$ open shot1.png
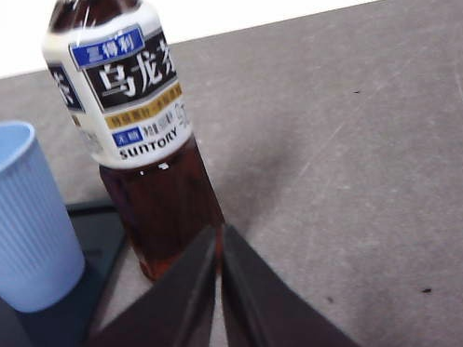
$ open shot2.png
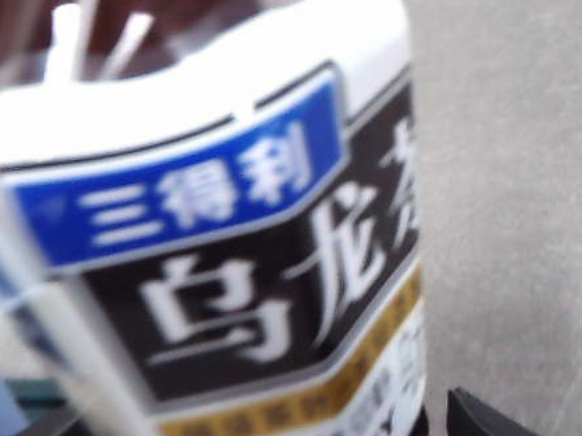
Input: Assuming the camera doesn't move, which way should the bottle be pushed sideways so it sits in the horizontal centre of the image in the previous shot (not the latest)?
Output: right
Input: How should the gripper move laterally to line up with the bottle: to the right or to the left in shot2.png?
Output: left
